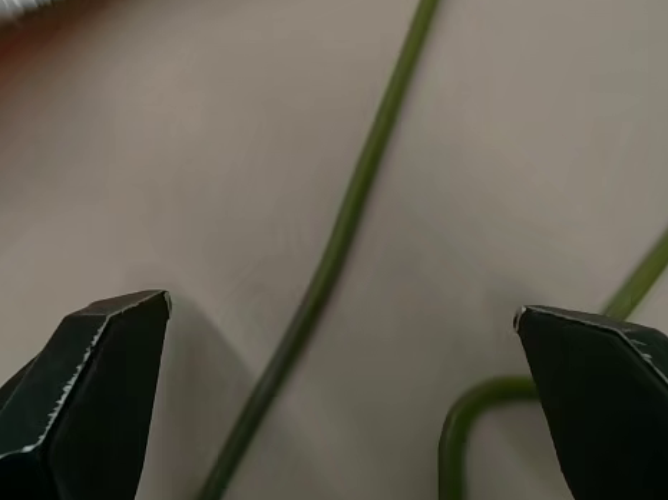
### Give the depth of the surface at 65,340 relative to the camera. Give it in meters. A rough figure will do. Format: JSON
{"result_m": 0.07}

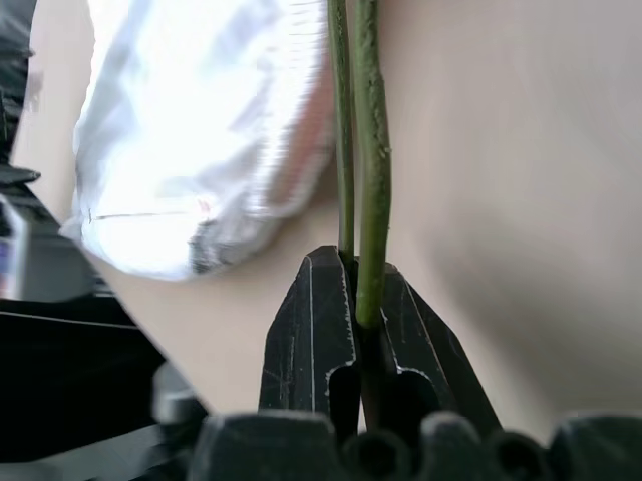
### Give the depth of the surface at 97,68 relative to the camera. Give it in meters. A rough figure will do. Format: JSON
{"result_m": 0.29}

